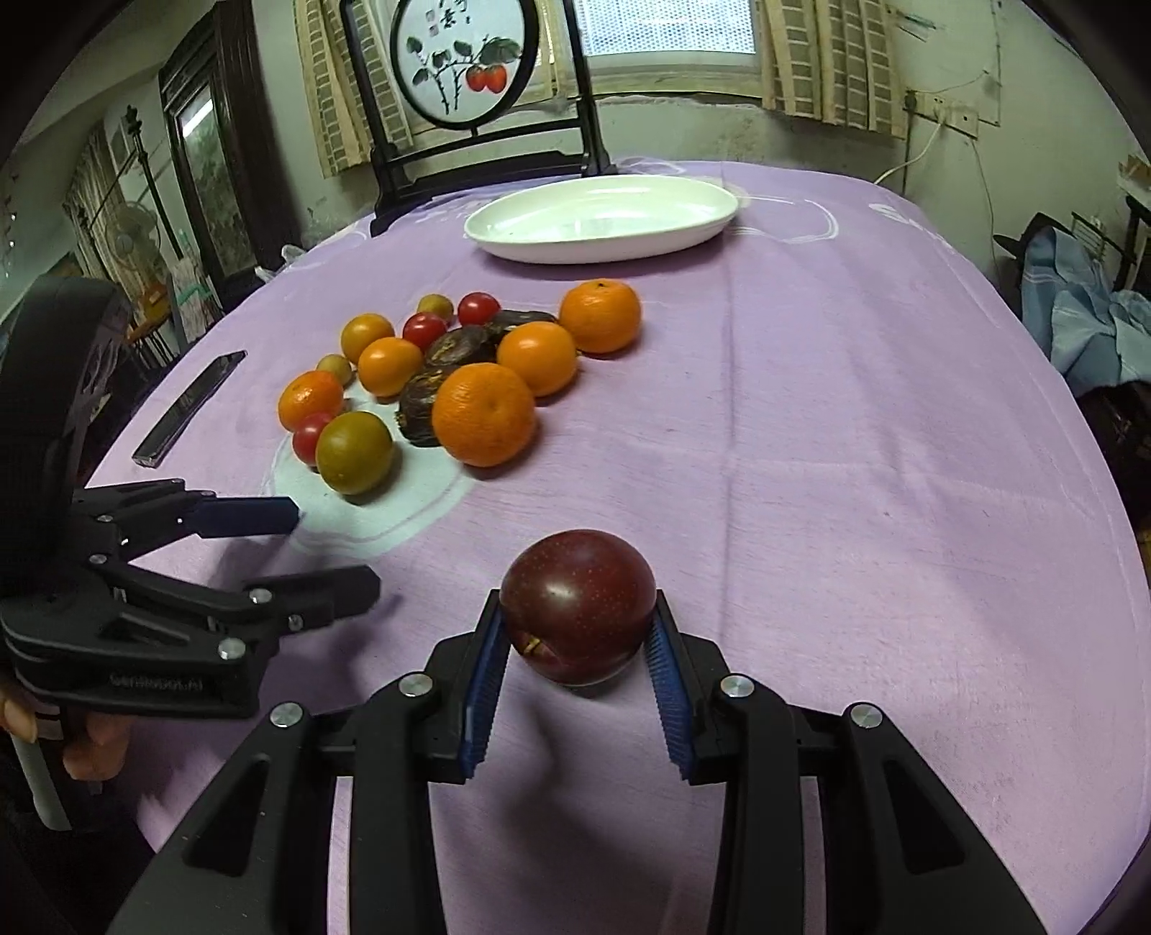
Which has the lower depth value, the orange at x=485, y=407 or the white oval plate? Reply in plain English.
the orange
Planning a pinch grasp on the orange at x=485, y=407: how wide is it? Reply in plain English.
That'd be about 0.043 m.
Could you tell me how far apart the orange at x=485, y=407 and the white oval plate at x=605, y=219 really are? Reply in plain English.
I get 0.334 m.
